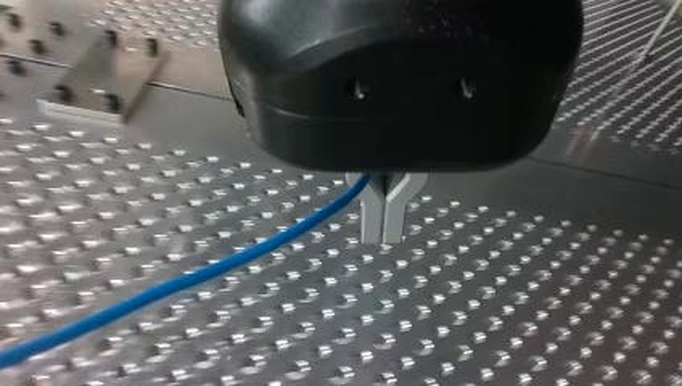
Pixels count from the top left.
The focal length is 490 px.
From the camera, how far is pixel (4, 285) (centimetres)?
21.5 cm.
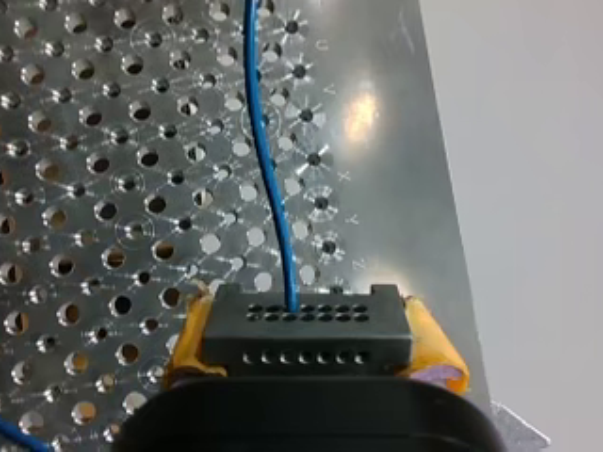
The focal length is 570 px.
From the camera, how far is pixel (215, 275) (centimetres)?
24.0 cm.
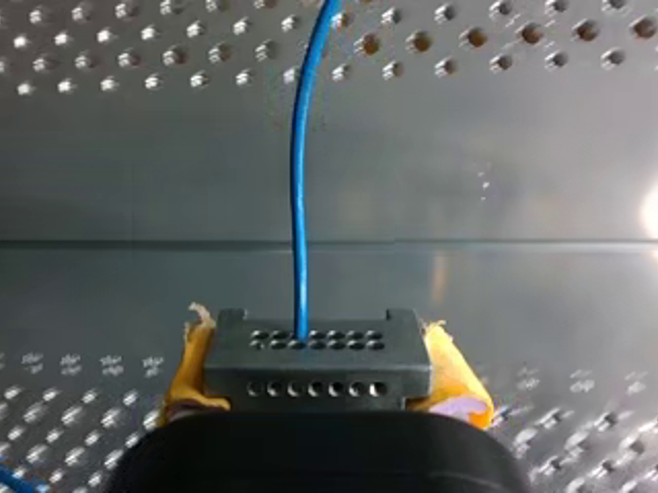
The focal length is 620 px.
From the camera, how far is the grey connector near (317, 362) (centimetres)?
11.2 cm.
